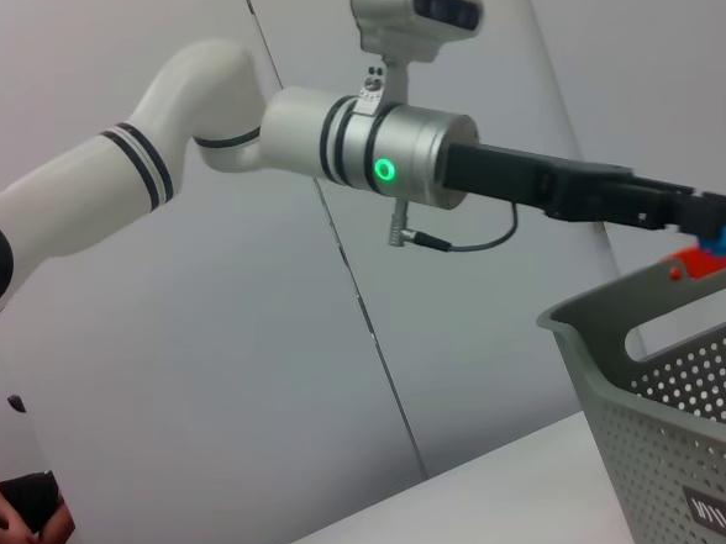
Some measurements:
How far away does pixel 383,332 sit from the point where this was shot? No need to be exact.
882 mm
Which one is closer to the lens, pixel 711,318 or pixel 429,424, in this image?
pixel 711,318
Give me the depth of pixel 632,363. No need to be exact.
545 mm
